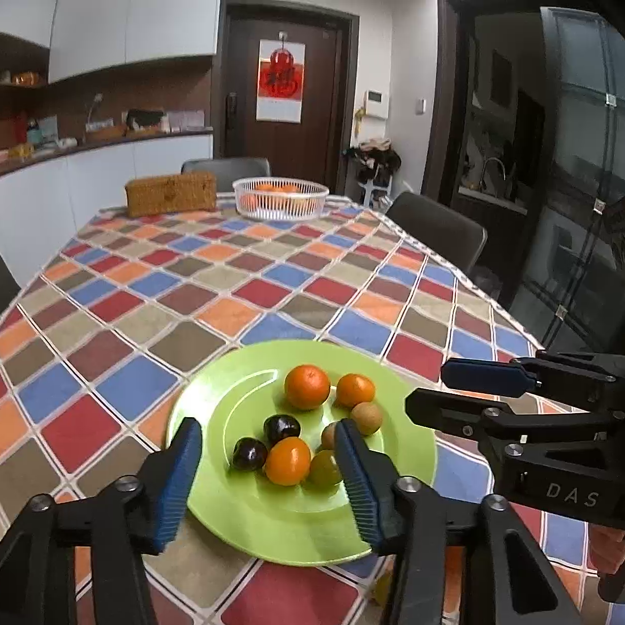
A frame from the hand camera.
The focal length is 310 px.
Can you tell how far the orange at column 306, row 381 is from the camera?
about 258 millimeters
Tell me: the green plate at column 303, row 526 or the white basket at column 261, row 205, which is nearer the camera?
the green plate
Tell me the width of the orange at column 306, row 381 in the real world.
about 39 millimeters
